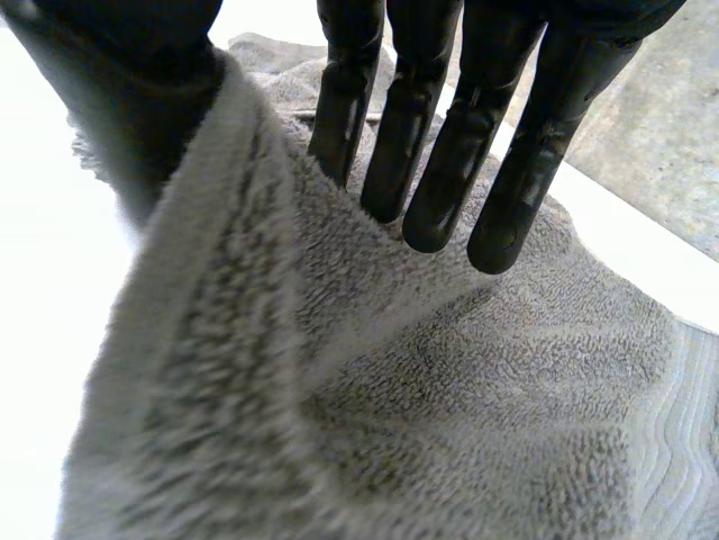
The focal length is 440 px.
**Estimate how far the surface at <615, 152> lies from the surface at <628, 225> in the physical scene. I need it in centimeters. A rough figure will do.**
14

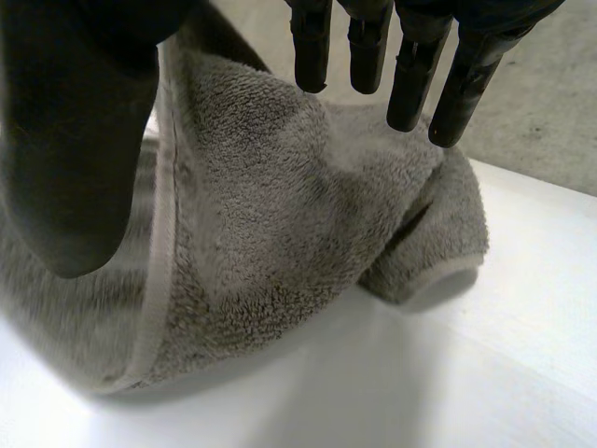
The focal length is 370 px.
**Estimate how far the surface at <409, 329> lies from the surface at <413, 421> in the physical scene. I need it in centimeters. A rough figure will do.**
5

